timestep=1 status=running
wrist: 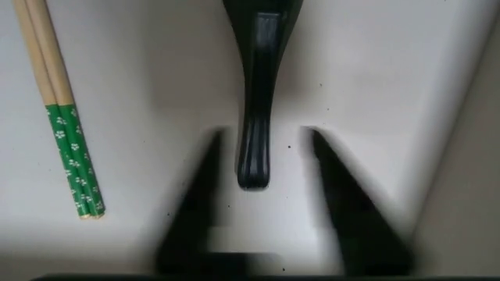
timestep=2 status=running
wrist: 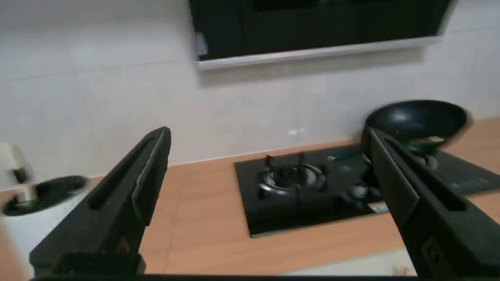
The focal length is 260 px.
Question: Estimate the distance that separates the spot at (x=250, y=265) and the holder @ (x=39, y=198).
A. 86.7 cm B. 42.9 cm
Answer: B

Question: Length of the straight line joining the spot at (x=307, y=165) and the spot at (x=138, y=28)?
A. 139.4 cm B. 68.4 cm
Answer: B

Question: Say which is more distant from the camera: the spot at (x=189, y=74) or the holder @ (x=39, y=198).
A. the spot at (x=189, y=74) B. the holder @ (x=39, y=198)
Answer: A

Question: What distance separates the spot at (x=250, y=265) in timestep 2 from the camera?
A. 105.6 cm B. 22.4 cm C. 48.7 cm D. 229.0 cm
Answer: C

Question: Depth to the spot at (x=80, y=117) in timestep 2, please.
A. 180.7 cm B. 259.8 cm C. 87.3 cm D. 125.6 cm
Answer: C

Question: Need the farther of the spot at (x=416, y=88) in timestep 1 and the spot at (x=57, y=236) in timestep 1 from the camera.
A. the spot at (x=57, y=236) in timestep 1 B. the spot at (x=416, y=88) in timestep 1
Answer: A

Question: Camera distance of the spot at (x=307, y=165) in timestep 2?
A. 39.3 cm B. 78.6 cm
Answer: B

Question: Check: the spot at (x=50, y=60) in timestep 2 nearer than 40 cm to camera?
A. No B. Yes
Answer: A

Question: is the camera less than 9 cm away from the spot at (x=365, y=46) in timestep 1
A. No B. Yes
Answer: A

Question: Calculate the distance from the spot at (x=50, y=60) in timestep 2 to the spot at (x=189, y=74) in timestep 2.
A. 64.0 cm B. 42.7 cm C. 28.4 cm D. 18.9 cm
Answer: B

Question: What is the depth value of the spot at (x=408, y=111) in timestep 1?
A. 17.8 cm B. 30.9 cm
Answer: A

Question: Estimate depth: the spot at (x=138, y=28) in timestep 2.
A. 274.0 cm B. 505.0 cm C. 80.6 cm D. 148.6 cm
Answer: C

